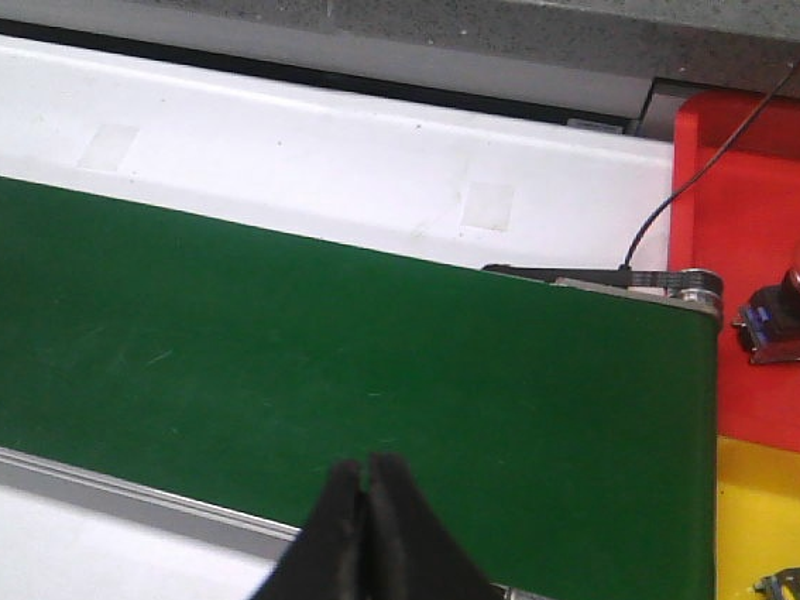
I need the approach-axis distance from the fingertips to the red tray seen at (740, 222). About 345 mm.
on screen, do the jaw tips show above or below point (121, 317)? Below.
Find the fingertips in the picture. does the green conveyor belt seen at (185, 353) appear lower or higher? Higher.
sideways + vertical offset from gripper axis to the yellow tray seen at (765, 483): 199 mm right, then 128 mm down.
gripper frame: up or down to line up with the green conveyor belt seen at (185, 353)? Down.
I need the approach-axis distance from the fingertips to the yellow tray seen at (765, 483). About 205 mm.
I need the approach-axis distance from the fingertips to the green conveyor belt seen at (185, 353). About 207 mm.
